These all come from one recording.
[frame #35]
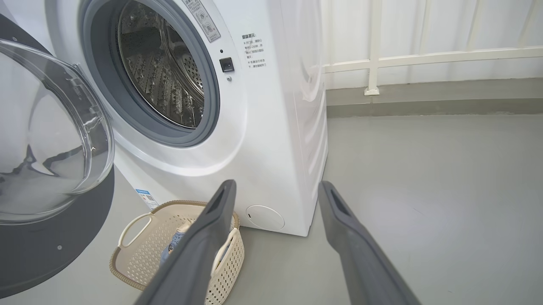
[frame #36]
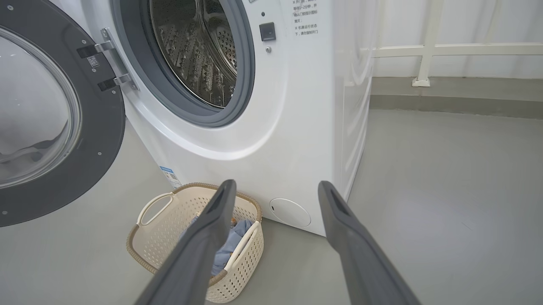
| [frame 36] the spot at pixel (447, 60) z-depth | 88.2 cm |
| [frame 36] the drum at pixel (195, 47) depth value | 57.5 cm |
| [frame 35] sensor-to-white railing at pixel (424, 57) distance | 88.2 cm |
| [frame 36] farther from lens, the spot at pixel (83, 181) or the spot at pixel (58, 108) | The spot at pixel (83, 181) |
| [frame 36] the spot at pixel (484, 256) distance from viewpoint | 39.1 cm |
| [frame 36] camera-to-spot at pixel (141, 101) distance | 51.3 cm |
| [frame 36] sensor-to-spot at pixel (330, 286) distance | 41.0 cm |
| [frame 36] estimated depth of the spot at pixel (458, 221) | 46.1 cm |
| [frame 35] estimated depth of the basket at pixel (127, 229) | 50.0 cm |
